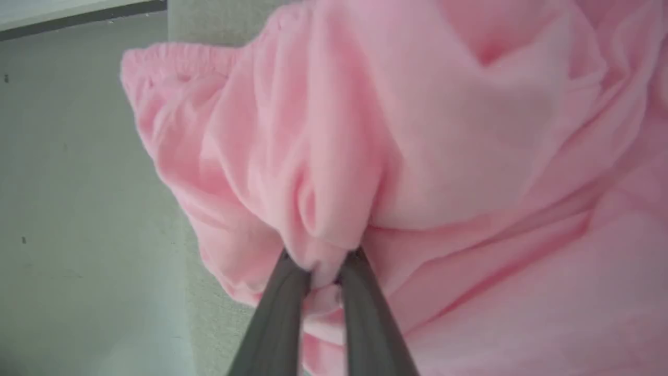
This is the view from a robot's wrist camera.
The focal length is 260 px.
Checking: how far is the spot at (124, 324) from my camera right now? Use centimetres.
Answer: Around 61.6cm
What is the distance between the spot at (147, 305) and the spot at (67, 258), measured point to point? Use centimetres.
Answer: Around 29.1cm
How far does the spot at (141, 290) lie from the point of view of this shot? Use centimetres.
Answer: Around 59.1cm
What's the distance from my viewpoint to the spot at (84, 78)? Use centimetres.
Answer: Around 57.6cm
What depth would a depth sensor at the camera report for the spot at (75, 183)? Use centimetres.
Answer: Around 61.2cm
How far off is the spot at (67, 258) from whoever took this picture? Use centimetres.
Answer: Around 64.9cm
